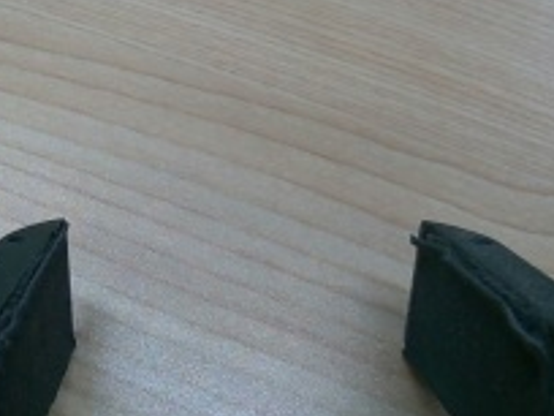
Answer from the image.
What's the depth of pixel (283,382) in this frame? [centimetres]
10.4 cm
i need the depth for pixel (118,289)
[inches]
4.3 in
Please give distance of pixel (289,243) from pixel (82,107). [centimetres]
5.6 cm
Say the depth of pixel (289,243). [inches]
4.7 in
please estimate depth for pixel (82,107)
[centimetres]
13.0 cm
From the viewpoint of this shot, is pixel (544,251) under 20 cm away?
yes
